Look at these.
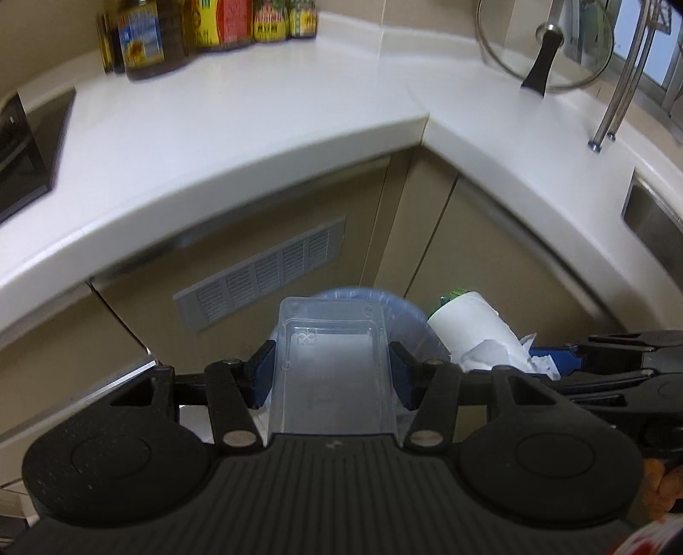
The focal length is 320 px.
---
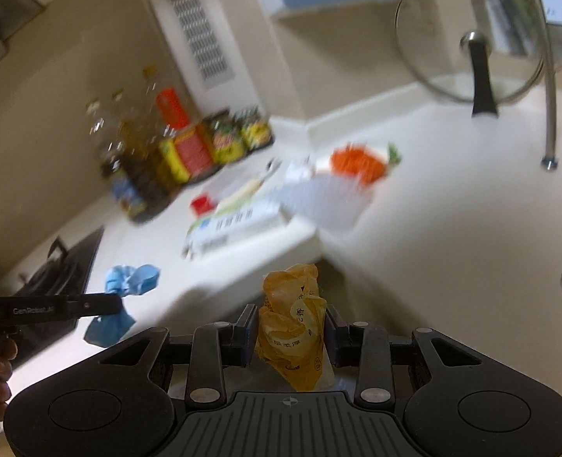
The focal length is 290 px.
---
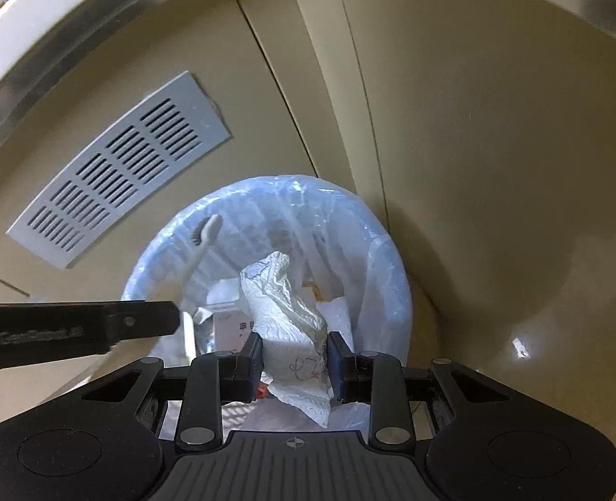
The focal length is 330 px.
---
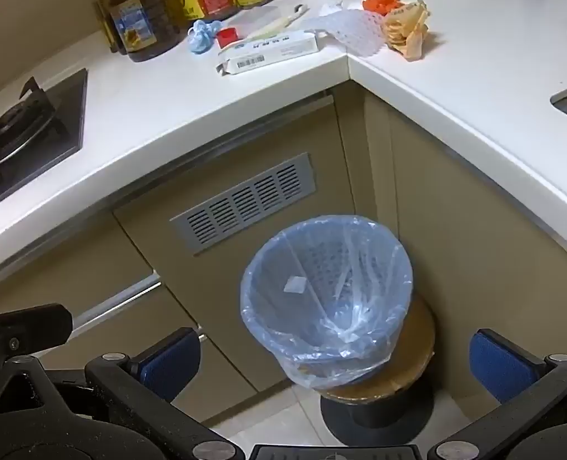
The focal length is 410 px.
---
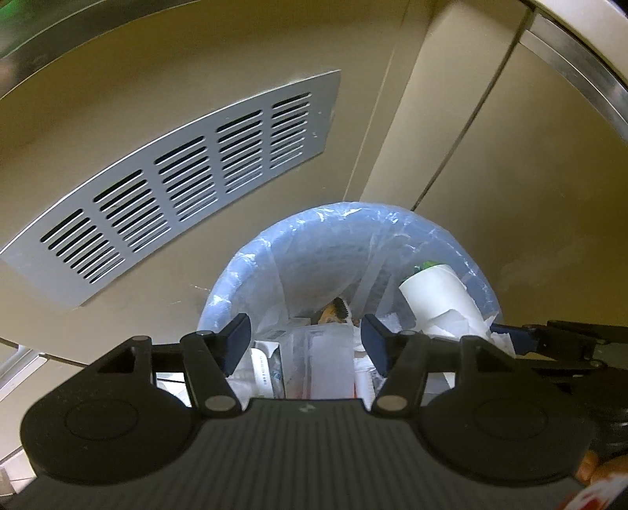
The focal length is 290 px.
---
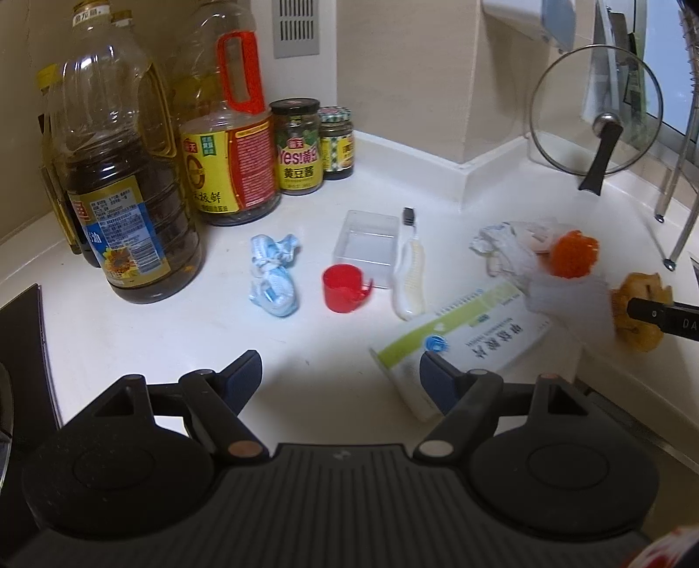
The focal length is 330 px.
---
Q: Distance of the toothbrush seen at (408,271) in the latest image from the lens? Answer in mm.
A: 299
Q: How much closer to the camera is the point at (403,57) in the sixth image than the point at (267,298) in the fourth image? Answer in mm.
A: 288
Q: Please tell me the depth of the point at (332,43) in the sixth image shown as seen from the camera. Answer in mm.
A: 400
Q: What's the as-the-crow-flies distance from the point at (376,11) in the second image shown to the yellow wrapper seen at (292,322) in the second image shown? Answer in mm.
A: 623
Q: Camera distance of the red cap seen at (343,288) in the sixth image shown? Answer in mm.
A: 264
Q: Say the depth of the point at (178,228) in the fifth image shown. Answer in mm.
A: 183
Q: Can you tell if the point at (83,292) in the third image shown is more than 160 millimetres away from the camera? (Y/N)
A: Y
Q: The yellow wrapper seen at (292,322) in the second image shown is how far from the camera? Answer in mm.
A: 122
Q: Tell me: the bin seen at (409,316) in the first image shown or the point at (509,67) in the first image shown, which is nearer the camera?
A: bin seen at (409,316) in the first image shown
